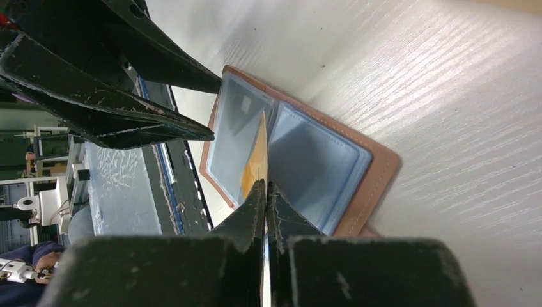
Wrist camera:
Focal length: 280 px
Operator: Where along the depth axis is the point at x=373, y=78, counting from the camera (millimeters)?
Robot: 137 millimeters.
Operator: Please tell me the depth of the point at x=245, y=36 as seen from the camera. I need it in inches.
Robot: 8.3 inches.
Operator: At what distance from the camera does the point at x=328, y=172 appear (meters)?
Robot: 0.153 meters.
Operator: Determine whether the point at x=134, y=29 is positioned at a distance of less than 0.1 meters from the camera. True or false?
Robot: False.
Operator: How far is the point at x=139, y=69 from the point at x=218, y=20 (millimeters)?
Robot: 79 millimeters.
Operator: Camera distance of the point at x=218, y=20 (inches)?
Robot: 9.3 inches.
